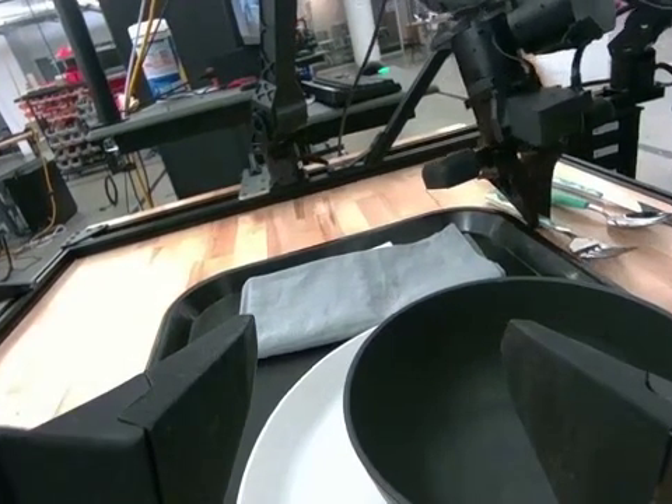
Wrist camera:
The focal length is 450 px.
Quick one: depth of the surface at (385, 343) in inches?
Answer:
Roughly 9.0 inches.
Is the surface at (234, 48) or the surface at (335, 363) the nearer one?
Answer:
The surface at (335, 363).
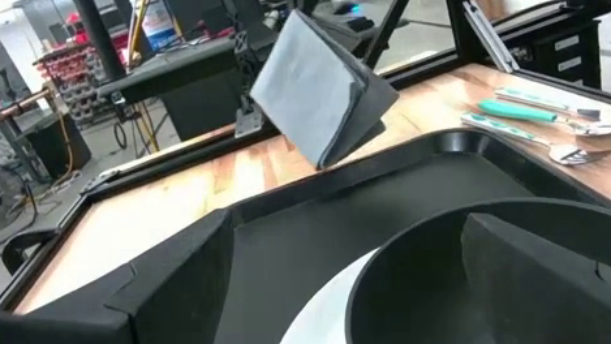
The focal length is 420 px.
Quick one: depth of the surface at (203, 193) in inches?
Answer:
Roughly 24.5 inches.
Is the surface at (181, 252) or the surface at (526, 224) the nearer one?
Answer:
The surface at (181, 252).
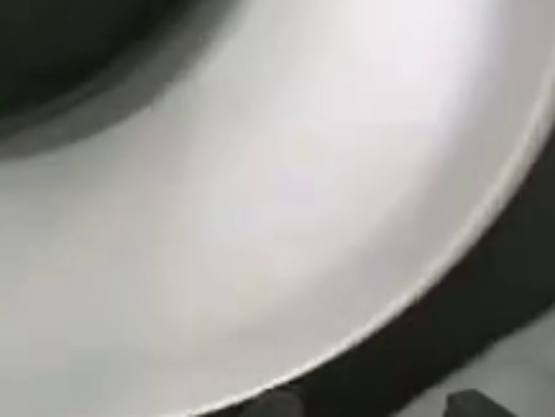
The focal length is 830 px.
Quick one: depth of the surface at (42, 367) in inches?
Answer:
Roughly 8.4 inches.
